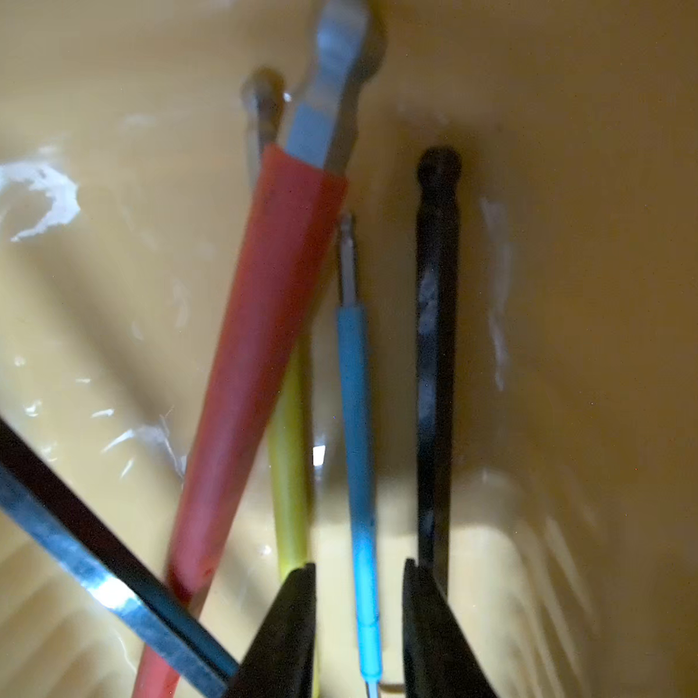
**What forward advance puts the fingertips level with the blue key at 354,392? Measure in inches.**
0.3

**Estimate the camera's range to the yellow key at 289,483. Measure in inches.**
3.6

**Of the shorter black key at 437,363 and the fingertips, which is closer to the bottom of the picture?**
the fingertips

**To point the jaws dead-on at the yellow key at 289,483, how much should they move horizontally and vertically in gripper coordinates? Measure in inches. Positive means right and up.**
[-0.6, +0.9]

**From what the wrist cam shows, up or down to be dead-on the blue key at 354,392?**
up

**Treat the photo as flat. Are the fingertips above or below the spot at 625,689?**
above

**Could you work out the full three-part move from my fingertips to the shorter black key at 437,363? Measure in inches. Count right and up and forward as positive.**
[+0.7, +2.0, +0.4]

